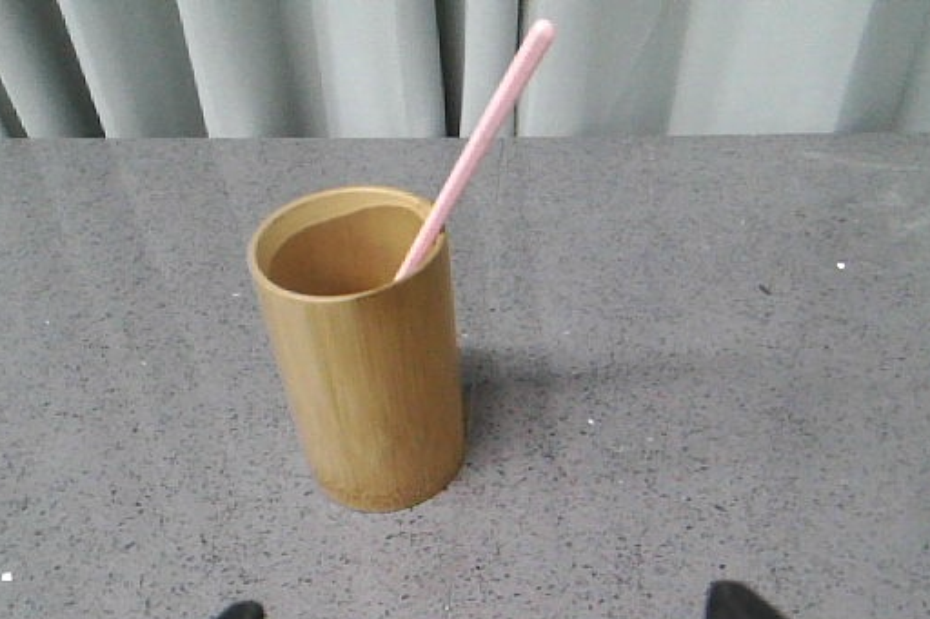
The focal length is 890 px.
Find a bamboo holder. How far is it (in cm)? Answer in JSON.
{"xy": [362, 340], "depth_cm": 34.7}
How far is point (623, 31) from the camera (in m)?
0.650
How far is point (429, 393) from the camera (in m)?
0.384
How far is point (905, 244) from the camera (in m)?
0.564
